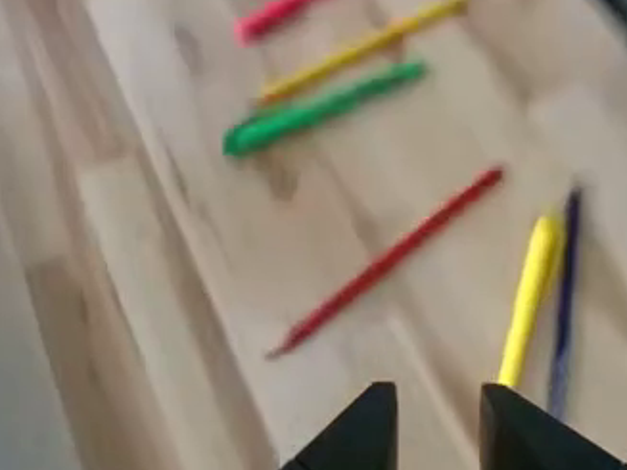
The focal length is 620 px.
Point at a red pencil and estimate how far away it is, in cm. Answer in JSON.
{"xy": [376, 271], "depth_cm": 34.8}
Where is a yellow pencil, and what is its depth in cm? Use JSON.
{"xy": [376, 41], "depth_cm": 41.3}
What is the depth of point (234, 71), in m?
0.405
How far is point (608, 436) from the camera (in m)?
0.318
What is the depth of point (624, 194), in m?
0.374
